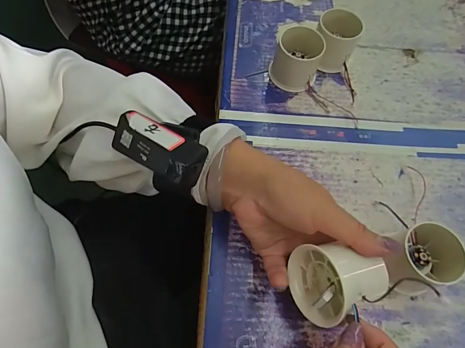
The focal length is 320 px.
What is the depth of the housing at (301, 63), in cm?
36.8
